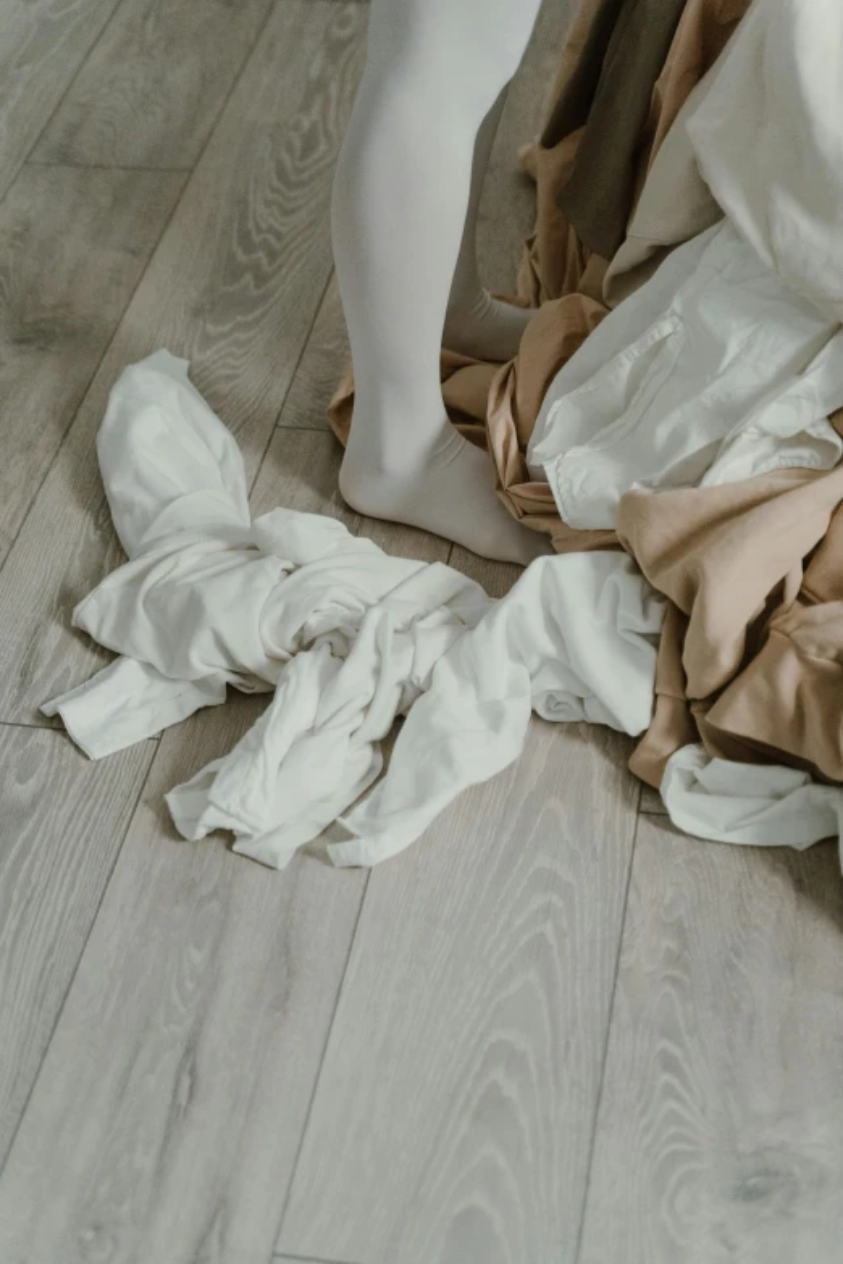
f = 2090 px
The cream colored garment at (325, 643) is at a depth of 2.1 m.
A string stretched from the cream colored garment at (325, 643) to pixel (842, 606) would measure 0.5 m.
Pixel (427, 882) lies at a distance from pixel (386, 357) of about 0.5 m.
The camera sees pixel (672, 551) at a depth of 2.1 m.
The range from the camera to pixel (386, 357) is 2.2 m.
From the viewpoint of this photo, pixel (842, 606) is 2.0 m away.
